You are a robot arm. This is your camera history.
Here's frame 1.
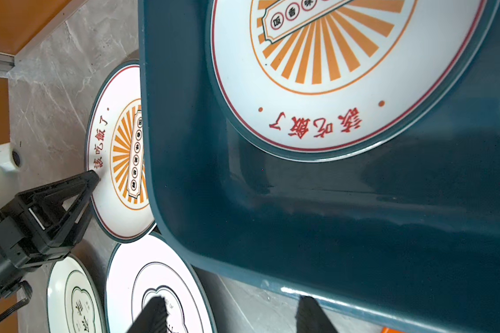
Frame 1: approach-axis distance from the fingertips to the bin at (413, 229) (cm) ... 5.9
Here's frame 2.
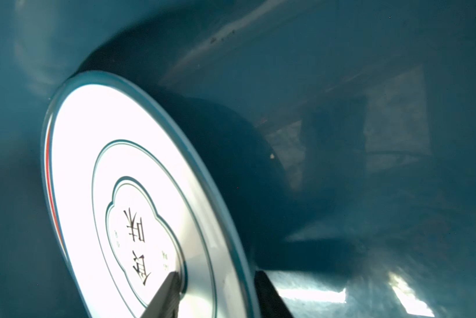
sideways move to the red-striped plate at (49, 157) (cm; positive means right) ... -13.5
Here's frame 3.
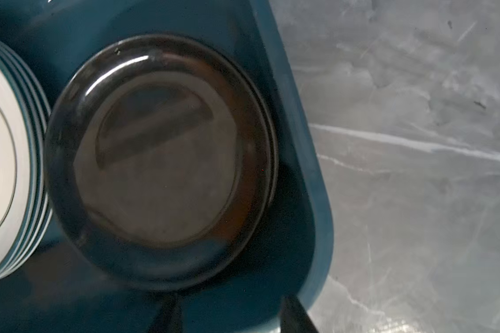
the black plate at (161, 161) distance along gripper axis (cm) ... 11.2
